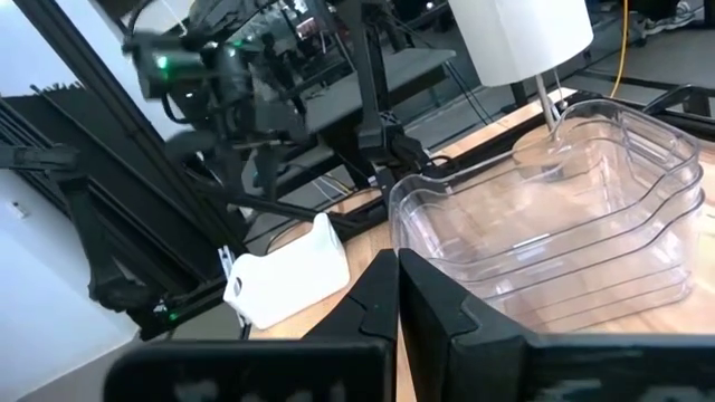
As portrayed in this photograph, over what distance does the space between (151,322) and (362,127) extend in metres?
0.606

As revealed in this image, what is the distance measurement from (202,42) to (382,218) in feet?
1.410

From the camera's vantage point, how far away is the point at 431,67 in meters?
1.032

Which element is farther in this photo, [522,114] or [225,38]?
[522,114]

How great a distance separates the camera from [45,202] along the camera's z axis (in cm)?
251.8

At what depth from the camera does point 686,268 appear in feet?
1.030

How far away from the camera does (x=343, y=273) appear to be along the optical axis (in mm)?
598

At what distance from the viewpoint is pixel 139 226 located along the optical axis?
266.0 centimetres

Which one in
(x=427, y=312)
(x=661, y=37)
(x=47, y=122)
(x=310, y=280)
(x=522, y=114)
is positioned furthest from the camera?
(x=661, y=37)

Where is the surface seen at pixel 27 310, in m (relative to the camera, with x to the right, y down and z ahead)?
(-2.468, 0.806, 2.627)

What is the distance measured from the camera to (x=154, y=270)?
276.4 cm

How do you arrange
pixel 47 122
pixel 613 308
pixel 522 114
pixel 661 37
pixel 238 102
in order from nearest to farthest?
pixel 613 308
pixel 238 102
pixel 522 114
pixel 47 122
pixel 661 37

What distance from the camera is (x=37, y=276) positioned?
254.8 centimetres

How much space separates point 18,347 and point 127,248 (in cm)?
116.6

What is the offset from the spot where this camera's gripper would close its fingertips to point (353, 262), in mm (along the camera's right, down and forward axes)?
(-28, 92, 537)

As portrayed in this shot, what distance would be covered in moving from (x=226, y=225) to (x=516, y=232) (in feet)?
1.675

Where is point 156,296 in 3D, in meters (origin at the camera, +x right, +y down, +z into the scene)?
(-0.450, 0.208, 0.781)

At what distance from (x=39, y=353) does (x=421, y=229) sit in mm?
3663

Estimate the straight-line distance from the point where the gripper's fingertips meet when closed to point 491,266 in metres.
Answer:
0.226

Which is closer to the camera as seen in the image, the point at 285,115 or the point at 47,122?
the point at 285,115

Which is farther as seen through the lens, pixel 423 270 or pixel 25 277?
pixel 25 277

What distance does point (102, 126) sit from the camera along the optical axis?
109.94 inches

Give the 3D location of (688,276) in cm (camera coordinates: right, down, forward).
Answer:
(29.7, 6.9, 32.6)

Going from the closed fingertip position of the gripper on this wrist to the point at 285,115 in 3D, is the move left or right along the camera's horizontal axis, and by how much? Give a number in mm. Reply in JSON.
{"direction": "left", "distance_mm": 109}

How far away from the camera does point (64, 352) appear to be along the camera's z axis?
9.264 feet

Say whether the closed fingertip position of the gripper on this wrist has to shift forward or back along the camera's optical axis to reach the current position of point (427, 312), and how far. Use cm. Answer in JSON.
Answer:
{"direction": "back", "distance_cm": 3.8}

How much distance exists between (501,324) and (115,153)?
10.975 feet
